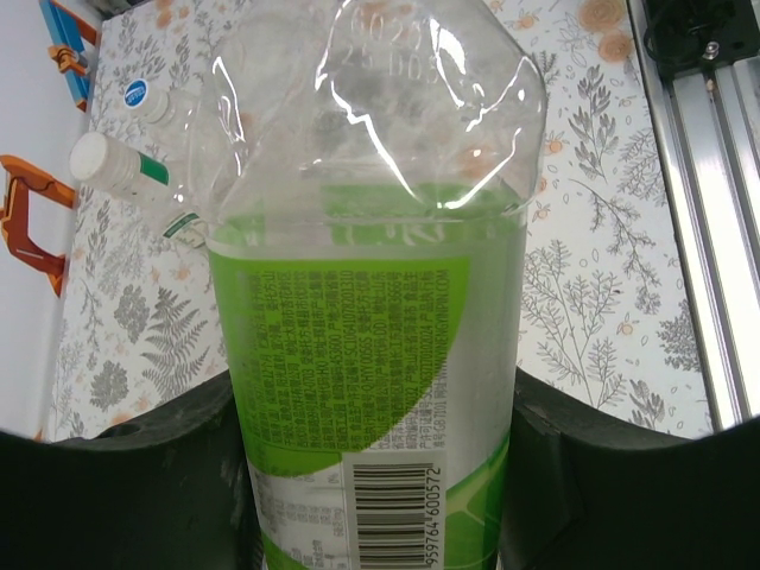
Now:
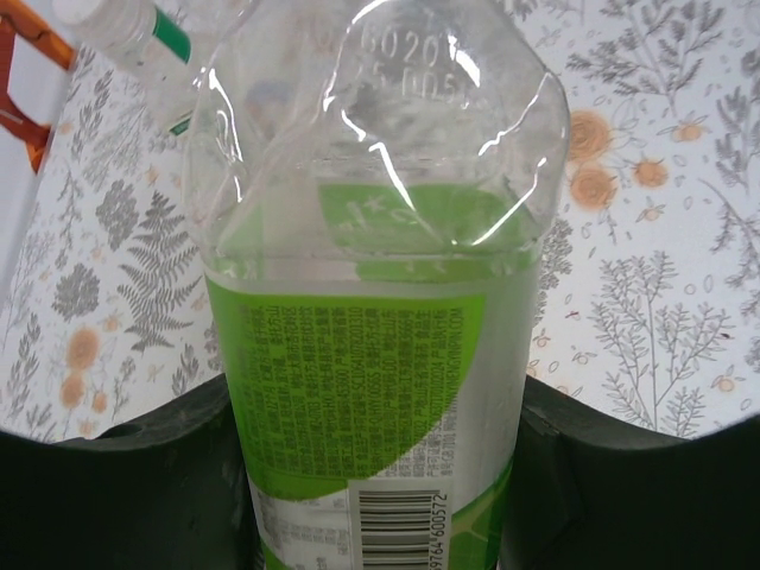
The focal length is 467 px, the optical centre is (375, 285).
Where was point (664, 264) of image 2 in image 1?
[560, 248]
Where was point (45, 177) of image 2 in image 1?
[68, 297]
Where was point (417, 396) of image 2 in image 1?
moved
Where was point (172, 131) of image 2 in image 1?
[165, 235]
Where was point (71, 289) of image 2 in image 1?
[104, 383]
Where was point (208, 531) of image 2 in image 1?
on the gripper
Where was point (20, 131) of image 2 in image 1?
[42, 264]
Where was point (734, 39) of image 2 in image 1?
[568, 74]
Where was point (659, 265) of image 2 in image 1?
[557, 250]
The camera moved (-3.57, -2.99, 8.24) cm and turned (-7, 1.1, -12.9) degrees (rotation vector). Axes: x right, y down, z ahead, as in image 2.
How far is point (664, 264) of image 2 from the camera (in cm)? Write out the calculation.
In image 1: (560, 248)
Lens distortion: small
Corrected for the turn = (560, 248) rotated by (7, -1.1, 12.9) degrees = (562, 233)
Shift in x = 562 - 664 = -102 px
Pixels from centre = 562 - 375 = 187 px
Depth = (focal length · move right - pixels from centre · move ahead) / shift = (467 · (-3.57) - 187 · 8.24) / (-102) = (-1667.19 - 1540.88) / (-102) = -3208.07 / (-102) = 31.5 cm
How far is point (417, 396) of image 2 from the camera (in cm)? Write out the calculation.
In image 1: it moved, so can't triangulate
Estimated depth ≈ 6.7 cm
